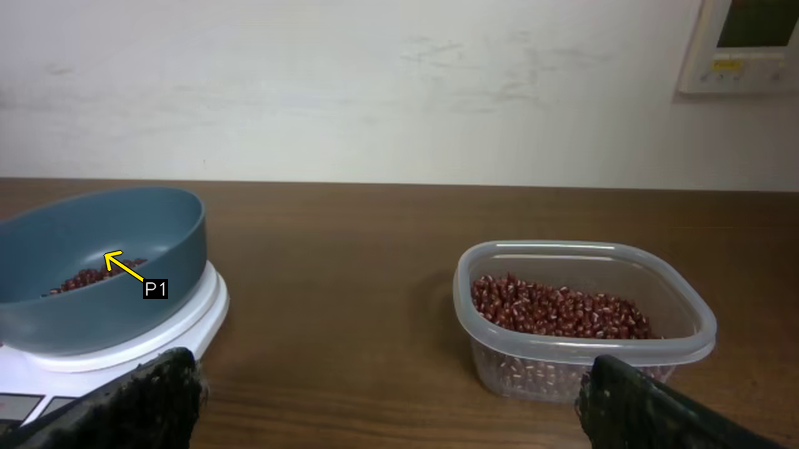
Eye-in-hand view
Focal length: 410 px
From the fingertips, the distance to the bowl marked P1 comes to 15.2in.
